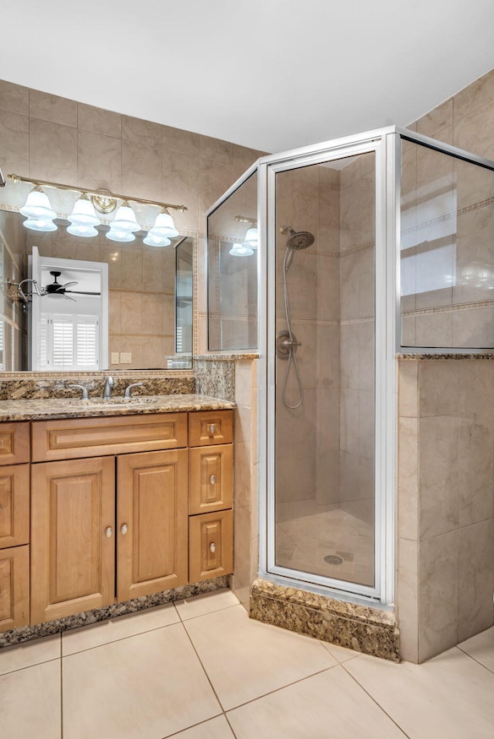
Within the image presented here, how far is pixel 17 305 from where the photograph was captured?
203 centimetres

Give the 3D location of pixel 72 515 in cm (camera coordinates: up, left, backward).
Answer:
(-60, 72, -160)

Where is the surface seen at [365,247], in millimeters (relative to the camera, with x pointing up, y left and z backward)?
(490, -471, -1633)

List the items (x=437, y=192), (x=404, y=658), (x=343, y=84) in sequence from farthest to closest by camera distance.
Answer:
(x=343, y=84) > (x=437, y=192) > (x=404, y=658)

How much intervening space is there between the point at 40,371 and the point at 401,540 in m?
1.87

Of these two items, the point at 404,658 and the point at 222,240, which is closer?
the point at 404,658

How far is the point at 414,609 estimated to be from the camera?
145 cm

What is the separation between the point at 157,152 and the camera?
2.39 m

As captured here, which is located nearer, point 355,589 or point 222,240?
point 355,589

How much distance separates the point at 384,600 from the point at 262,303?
129cm

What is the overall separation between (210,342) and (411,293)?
1.21 metres

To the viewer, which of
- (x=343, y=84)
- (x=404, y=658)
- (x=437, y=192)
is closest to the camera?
(x=404, y=658)

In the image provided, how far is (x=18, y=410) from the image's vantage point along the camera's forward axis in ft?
5.19

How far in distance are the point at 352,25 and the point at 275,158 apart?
626mm

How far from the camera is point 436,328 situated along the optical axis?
173 centimetres

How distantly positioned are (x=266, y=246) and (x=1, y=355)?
142cm

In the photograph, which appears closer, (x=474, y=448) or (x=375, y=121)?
(x=474, y=448)

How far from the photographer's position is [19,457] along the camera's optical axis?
1.51 m

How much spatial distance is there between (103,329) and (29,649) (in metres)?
1.49

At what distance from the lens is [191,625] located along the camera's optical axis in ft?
5.45

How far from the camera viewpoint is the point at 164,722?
1.20 metres

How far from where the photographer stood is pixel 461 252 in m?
1.86

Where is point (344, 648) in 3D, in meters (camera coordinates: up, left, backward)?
(-1.09, -0.38, -1.54)
